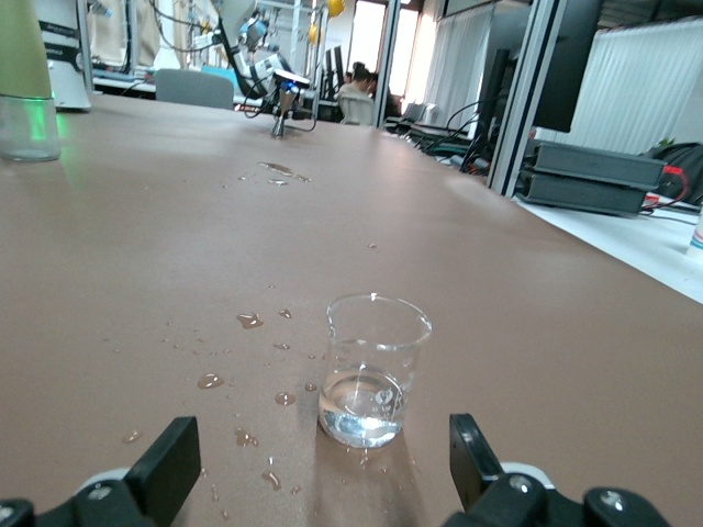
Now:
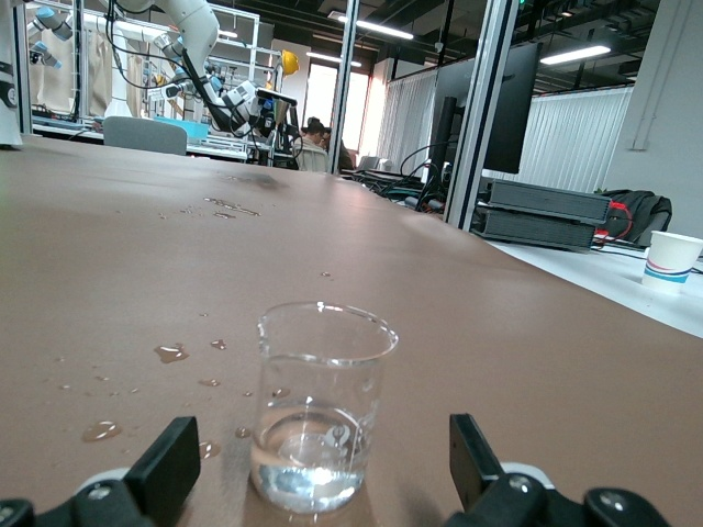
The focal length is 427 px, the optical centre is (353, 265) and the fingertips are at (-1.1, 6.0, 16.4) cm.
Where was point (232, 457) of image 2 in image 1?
[304, 405]
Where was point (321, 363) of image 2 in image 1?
[371, 347]
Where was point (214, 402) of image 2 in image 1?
[287, 362]
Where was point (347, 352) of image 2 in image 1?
[392, 338]
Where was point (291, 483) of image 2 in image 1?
[347, 426]
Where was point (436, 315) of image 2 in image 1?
[471, 289]
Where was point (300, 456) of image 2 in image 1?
[353, 407]
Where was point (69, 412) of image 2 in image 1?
[185, 366]
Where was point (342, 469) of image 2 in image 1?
[386, 419]
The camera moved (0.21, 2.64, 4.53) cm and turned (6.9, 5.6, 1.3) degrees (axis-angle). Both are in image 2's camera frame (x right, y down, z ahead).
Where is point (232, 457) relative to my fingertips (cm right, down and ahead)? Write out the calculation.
Match in image 1: (304, 405)
Lens distortion: small
Without the rotation = (304, 405) rotated by (-6.9, -5.6, -1.3) degrees = (262, 469)
Shift in x = 262 - 232 = 30 px
Pixels from centre = 262 - 353 = -91 px
Depth = (focal length * move right - pixels from centre * move ahead) / shift = (427 * 0.21 - (-91) * 4.53) / 30 = (89.67 - (-412.23)) / 30 = 501.9 / 30 = 16.7 cm
Right of the camera = (x - centre x) * depth / focal length = (232 - 353) * 16.7 / 427 = -4.7 cm
Down from the camera = (y - centre y) * depth / focal length = (457 - 265) * 16.7 / 427 = 7.5 cm
Offset = (right, down, depth) - fingertips = (-4.7, 7.5, 16.7) - (-1.1, 6.0, 16.4) = (-3.6, 1.5, 0.3) cm
Is that point where the fingertips would close? maybe
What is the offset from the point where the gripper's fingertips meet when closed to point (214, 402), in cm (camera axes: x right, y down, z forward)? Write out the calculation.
Match in image 1: (287, 362)
Lens distortion: small
Without the rotation = (287, 362) rotated by (-6.9, -5.6, -1.3) degrees = (243, 423)
Shift in x = 243 - 214 = 29 px
Pixels from centre = 243 - 353 = -110 px
Depth = (focal length * move right - pixels from centre * move ahead) / shift = (427 * 0.21 - (-110) * 4.53) / 29 = (89.67 - (-498.3)) / 29 = 587.97 / 29 = 20.3 cm
Right of the camera = (x - centre x) * depth / focal length = (214 - 353) * 20.3 / 427 = -6.6 cm
Down from the camera = (y - centre y) * depth / focal length = (402 - 265) * 20.3 / 427 = 6.5 cm
Offset = (right, down, depth) - fingertips = (-6.6, 6.5, 20.3) - (-1.1, 6.0, 16.4) = (-5.5, 0.5, 3.9) cm
Is that point where the fingertips would close? no
